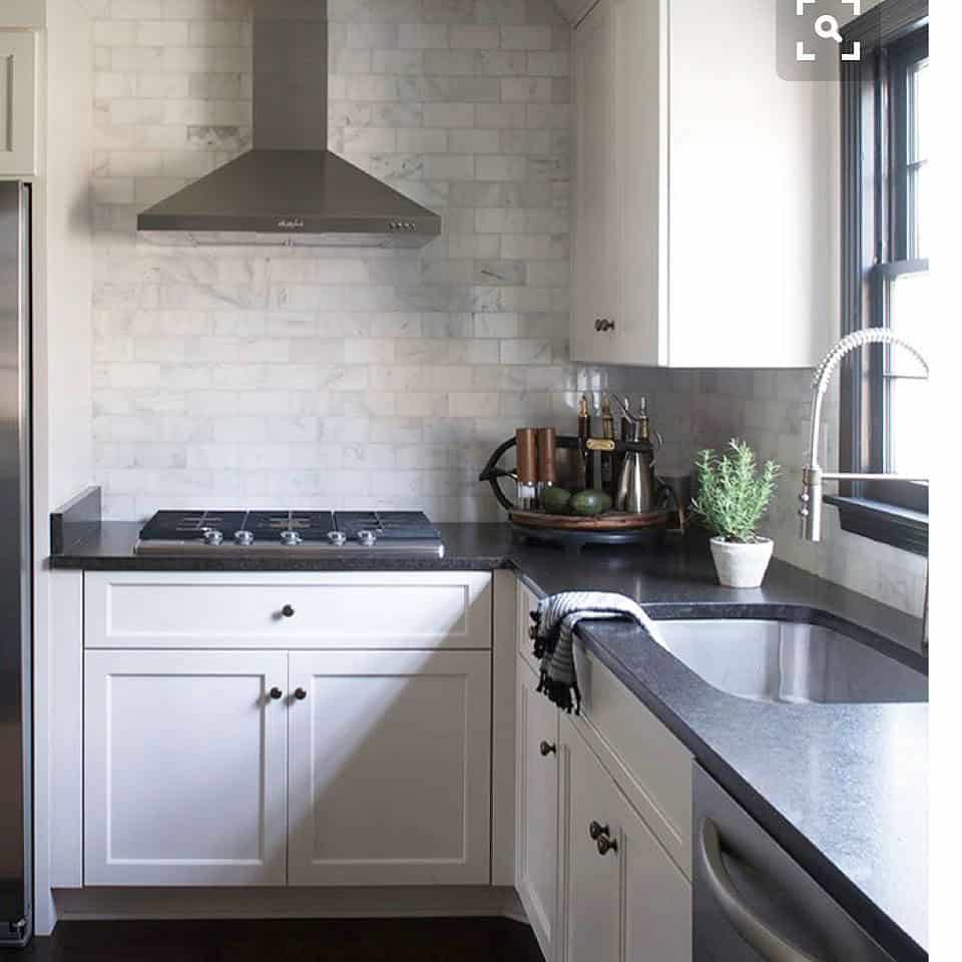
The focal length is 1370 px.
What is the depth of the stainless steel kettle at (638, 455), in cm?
370.7
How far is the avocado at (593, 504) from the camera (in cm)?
361.7
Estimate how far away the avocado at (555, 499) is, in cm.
367.4
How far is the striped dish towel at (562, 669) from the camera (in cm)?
247.5
